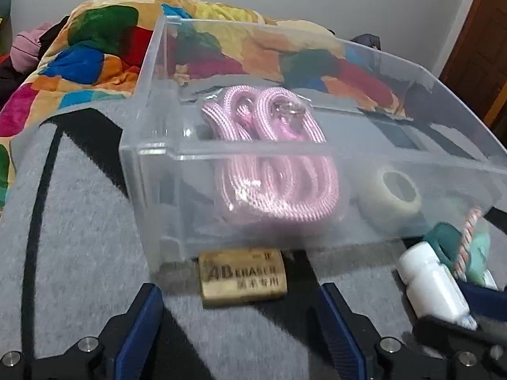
Is the pale tape roll @ (391,194) the wrong answer to 'which is more to the right in this image, the pale tape roll @ (391,194) or the tan eraser @ (243,280)?'
Options: no | yes
=> no
In the camera image, which way should you move to go from the white pill bottle @ (430,282) toward the tan eraser @ (243,280), left or right?
Options: left | right
=> left
If the robot was trying to centre the white pill bottle @ (430,282), did its aim overshoot to the left?
Options: no | yes
=> yes
